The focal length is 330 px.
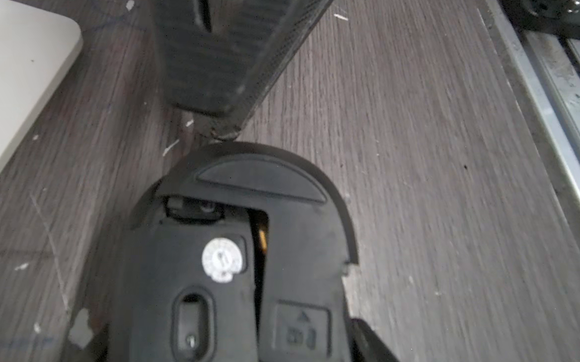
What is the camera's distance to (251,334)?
7.3 cm

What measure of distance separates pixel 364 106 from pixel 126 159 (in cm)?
11.1

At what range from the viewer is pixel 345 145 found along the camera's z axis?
0.153 metres

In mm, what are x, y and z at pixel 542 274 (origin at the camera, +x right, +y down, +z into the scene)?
(97, 34, 157)

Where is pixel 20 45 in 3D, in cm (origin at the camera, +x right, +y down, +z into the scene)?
(-10.7, -5.0, 11.1)

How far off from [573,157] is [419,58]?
8.5 cm

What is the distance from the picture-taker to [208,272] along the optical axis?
0.074 meters

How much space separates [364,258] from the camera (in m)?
0.133

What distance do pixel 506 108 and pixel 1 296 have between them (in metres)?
0.236

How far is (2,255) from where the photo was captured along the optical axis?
91 millimetres

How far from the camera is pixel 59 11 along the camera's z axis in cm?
13.4

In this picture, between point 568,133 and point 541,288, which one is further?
point 568,133

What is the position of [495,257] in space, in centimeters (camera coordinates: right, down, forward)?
(7.9, 2.8, 15.3)

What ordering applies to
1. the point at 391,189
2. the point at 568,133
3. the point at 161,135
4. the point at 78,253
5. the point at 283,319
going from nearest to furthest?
1. the point at 283,319
2. the point at 78,253
3. the point at 161,135
4. the point at 391,189
5. the point at 568,133

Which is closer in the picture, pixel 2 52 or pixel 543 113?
pixel 2 52

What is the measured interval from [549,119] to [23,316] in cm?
24.9

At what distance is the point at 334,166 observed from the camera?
14.6 centimetres

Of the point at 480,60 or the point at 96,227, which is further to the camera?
the point at 480,60

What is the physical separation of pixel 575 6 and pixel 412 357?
0.242 metres

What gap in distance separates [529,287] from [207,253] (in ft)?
0.443

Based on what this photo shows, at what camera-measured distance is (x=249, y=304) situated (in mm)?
75

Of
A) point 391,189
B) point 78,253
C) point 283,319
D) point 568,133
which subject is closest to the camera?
point 283,319

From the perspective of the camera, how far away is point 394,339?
0.124 metres
